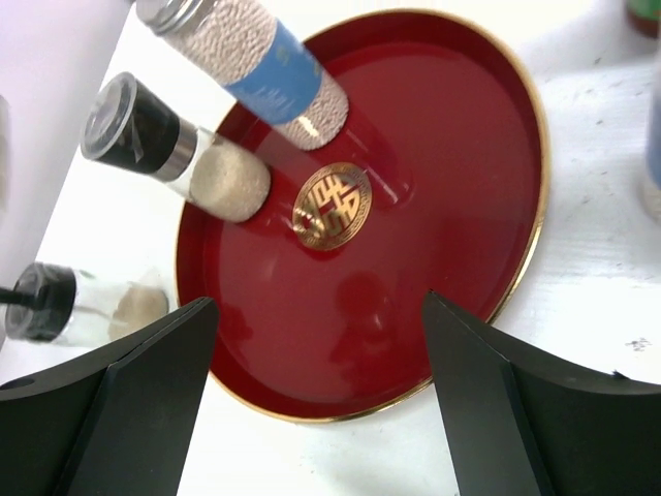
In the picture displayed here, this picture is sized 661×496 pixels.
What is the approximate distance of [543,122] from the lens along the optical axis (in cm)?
21.1

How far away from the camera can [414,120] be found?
287mm

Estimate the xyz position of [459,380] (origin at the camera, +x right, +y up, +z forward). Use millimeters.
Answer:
(33, -34, 105)

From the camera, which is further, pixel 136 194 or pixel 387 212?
pixel 136 194

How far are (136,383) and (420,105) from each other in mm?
261

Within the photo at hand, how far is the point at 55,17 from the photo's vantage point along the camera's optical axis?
2.150 ft

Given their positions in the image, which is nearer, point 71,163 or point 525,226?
point 525,226

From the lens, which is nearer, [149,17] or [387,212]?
[149,17]

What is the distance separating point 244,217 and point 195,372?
0.760 ft

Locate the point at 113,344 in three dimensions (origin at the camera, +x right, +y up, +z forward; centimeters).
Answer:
(-5.3, -2.3, 9.8)

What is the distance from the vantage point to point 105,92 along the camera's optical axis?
0.876ft

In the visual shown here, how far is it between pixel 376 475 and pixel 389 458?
0.013m

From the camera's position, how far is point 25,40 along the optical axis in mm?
626

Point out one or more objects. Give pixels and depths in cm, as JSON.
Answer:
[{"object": "silver-lidded jar", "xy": [259, 62], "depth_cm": 25.2}]

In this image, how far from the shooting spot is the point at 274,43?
252 mm

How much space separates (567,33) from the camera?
0.247m

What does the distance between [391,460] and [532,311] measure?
0.379 feet

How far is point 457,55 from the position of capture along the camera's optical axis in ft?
0.920
